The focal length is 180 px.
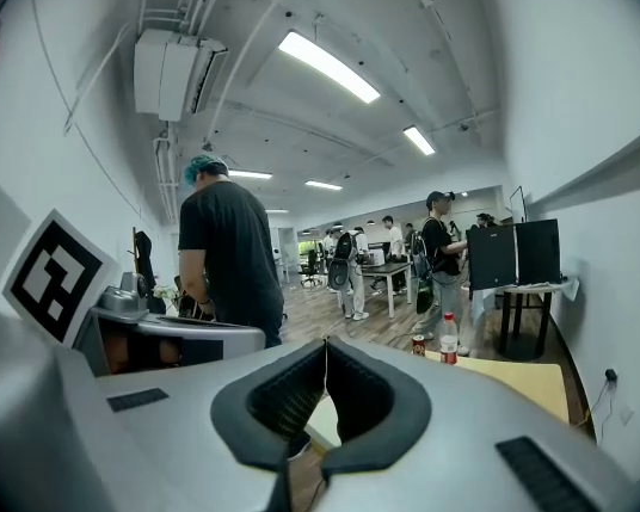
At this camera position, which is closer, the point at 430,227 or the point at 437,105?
the point at 430,227

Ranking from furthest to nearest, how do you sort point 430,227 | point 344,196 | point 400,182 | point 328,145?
1. point 344,196
2. point 400,182
3. point 328,145
4. point 430,227

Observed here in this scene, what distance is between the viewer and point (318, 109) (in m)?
2.412

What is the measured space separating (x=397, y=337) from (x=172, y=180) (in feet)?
13.891

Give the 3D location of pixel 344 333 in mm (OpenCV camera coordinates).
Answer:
(331, 1076, 2385)

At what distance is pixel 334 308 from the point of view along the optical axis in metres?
3.440

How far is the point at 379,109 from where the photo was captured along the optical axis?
94.77 inches

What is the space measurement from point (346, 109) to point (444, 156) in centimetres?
290.8

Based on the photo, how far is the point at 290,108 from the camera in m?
2.328

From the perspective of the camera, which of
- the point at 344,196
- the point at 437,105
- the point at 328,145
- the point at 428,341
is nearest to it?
the point at 428,341

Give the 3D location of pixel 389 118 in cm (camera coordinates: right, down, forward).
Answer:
(125.5, -250.0, 264.9)

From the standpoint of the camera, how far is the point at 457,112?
208.8cm

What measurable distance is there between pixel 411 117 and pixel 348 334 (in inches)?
150.18

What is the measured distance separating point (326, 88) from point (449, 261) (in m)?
2.730

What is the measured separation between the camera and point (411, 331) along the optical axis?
6.794 ft

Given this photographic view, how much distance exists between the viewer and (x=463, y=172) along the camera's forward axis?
332.3 cm

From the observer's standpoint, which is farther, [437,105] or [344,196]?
[344,196]

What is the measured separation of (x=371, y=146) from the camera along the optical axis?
11.834 ft

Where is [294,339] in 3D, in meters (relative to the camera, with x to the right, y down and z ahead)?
(-0.365, 1.175, 2.418)

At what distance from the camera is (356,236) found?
8.815ft

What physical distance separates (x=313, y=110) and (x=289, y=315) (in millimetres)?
3660

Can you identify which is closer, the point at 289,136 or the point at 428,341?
the point at 428,341

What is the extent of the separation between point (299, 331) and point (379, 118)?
152.98 inches
